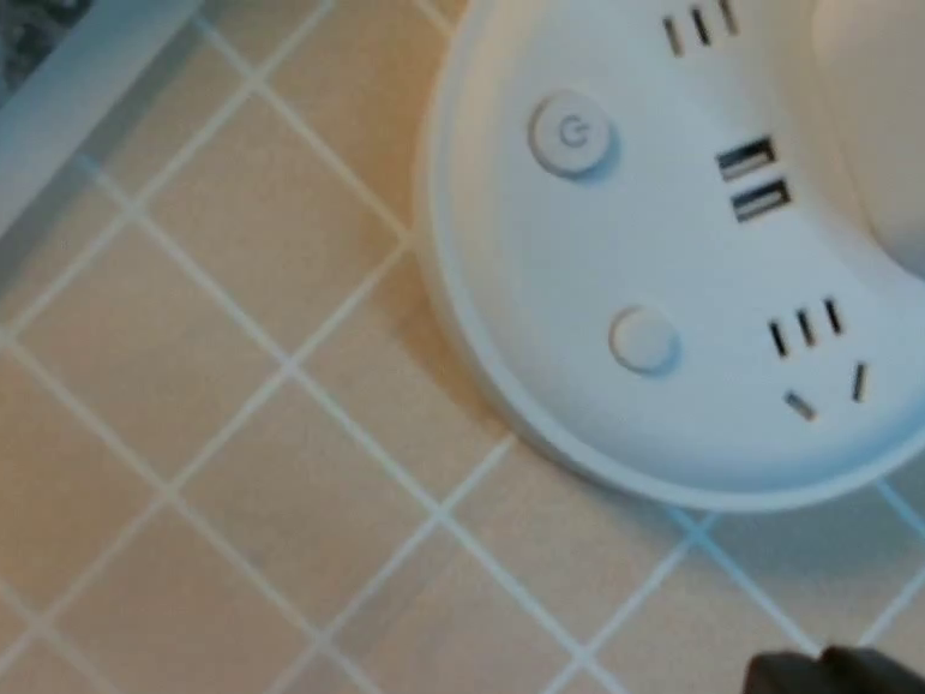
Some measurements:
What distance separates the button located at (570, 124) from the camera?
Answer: 21.8 cm or so.
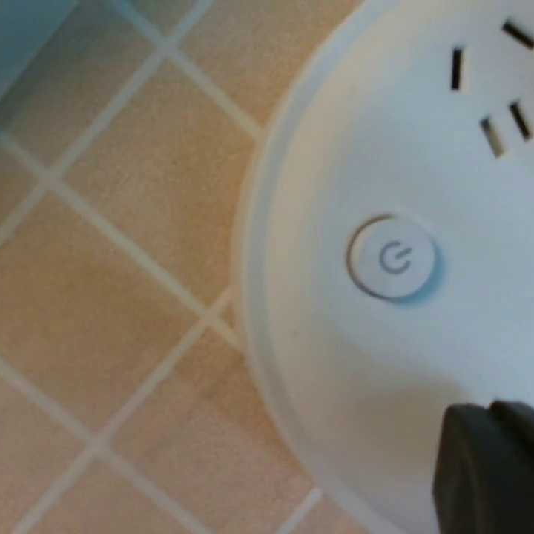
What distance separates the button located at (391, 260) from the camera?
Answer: 11.8 cm or so.
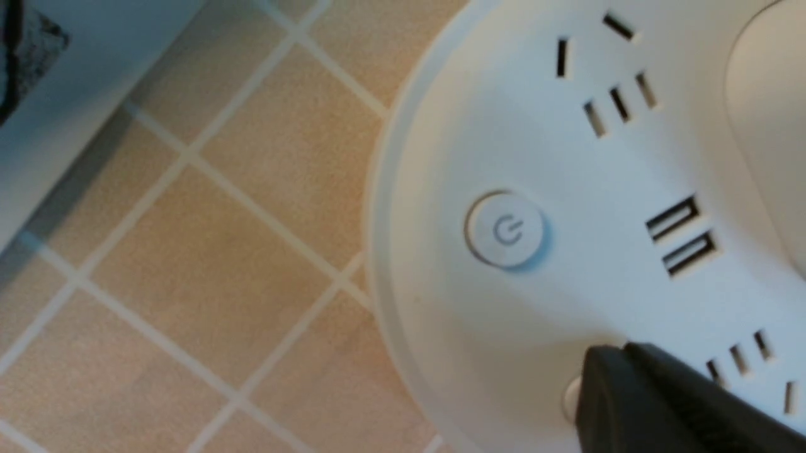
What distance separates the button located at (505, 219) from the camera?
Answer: 10.9 cm or so.
